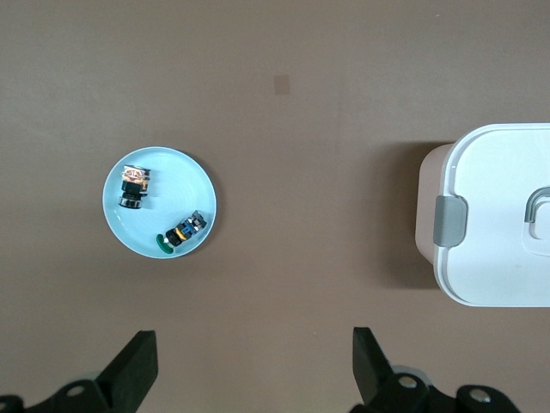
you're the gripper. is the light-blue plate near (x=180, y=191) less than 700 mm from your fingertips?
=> yep
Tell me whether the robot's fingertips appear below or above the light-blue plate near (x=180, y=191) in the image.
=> below
